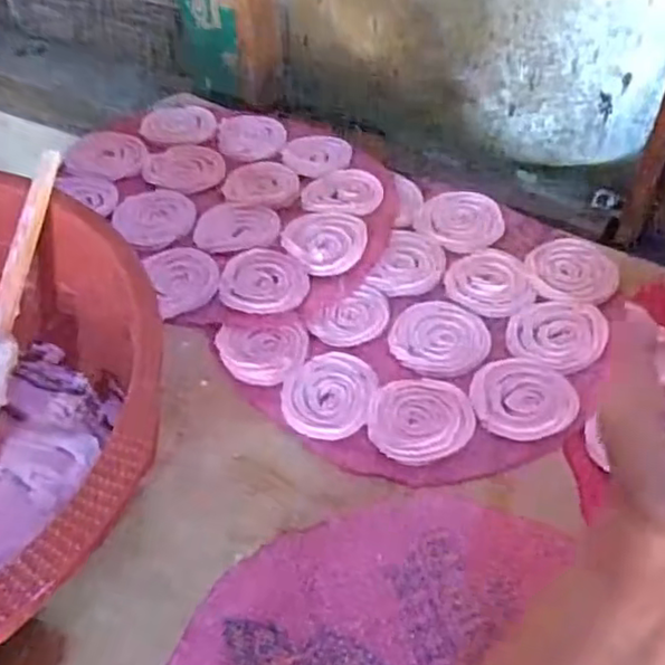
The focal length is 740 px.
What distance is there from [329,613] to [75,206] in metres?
0.311

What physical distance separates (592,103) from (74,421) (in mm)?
602

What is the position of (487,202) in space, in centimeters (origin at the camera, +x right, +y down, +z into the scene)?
(15.0, -12.6, 71.6)

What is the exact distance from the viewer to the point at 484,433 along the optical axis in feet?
1.772

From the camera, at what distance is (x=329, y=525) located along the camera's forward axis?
0.491m

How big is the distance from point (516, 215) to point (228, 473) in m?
0.395

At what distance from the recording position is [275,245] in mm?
647

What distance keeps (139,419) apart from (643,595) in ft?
0.829

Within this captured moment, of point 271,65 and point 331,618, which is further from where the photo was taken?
point 271,65

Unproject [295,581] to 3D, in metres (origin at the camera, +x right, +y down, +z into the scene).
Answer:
(-0.023, 0.158, 0.465)

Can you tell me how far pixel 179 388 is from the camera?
1.857ft

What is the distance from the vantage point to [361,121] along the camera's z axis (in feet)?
3.089

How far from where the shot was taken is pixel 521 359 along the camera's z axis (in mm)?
583

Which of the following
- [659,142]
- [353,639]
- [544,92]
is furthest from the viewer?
[544,92]

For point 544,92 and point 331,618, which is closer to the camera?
point 331,618

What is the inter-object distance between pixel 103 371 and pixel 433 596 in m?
0.278

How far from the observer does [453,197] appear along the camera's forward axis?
72.1cm

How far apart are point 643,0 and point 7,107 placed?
3.194ft

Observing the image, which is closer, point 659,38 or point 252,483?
point 252,483

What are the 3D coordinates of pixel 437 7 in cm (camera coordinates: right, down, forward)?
(11.3, -34.9, 79.3)

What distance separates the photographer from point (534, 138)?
2.731ft

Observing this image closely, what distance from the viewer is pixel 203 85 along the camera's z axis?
0.981 m

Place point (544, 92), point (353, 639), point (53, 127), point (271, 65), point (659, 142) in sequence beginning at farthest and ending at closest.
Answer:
point (53, 127), point (271, 65), point (544, 92), point (659, 142), point (353, 639)
